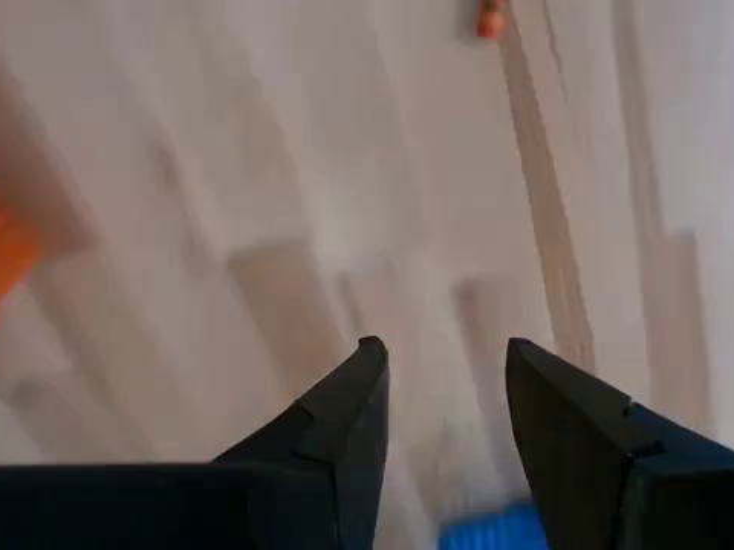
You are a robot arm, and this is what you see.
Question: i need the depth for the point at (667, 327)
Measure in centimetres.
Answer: 22.7 cm

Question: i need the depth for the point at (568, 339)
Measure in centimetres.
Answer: 23.1 cm

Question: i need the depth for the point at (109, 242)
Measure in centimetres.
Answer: 21.5 cm

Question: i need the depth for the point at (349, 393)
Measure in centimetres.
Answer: 7.7 cm

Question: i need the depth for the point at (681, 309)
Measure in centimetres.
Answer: 22.3 cm

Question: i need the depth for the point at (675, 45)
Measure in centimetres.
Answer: 17.8 cm

